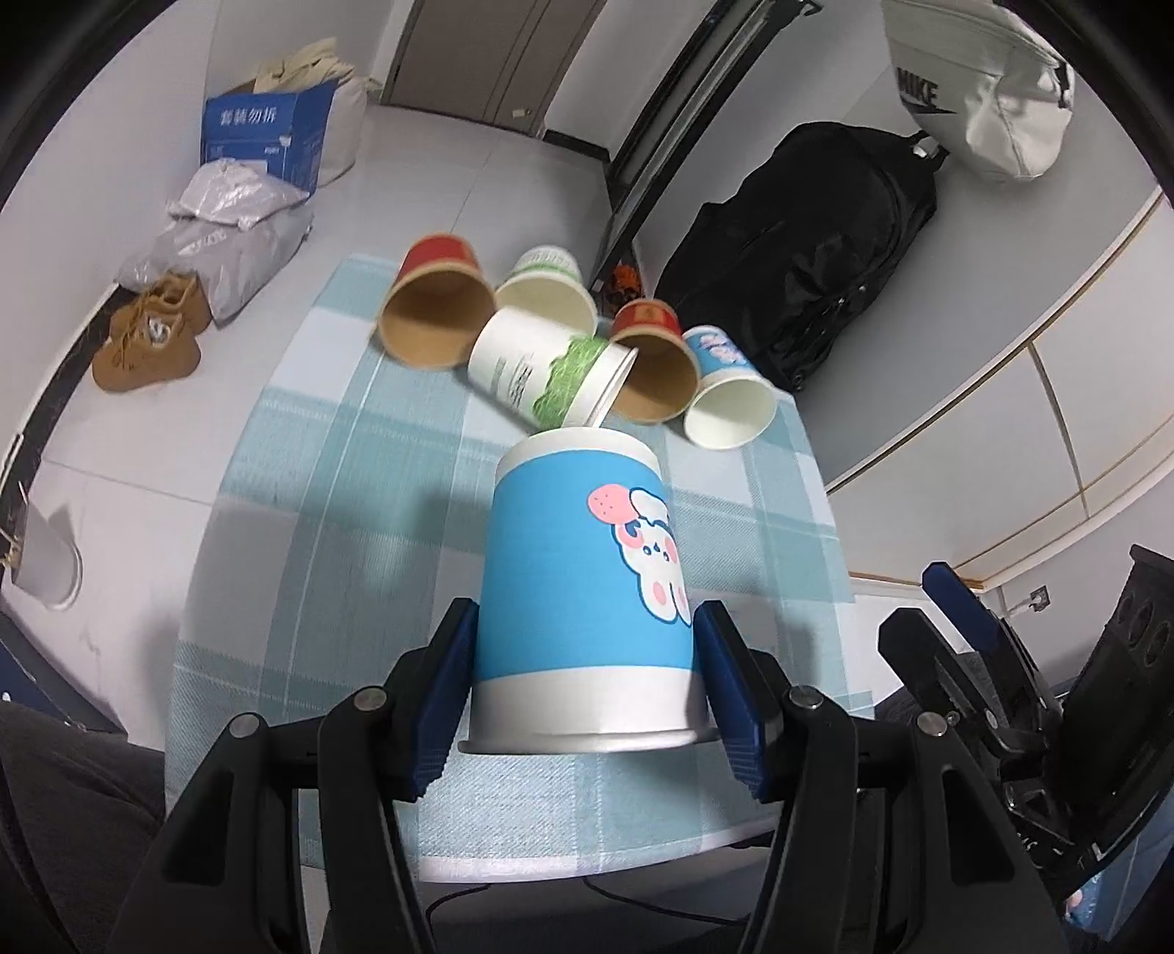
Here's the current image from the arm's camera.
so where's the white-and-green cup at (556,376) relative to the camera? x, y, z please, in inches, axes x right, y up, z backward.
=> (-0.6, 2.5, -9.0)
